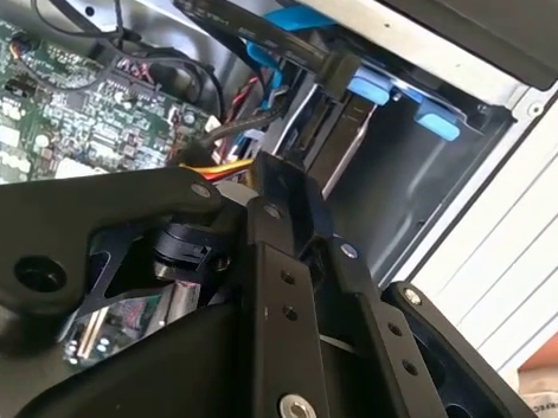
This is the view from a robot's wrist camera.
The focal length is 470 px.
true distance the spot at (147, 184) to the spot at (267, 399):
54 millimetres.
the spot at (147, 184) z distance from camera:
99 millimetres.
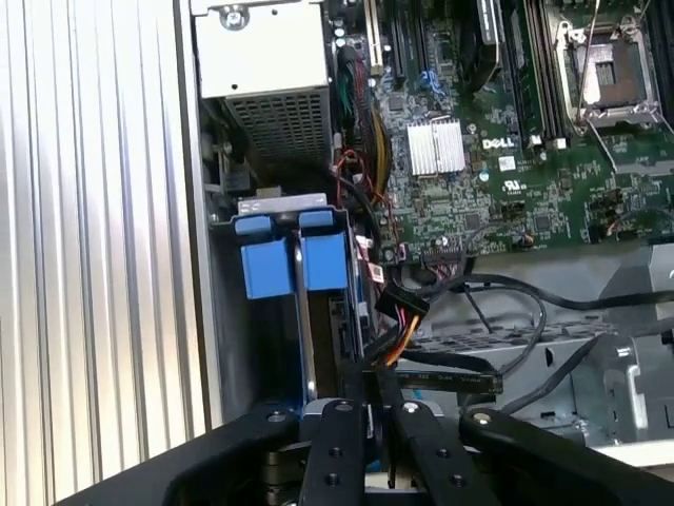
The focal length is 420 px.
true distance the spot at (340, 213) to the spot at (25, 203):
319 millimetres.
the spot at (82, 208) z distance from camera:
363 millimetres.
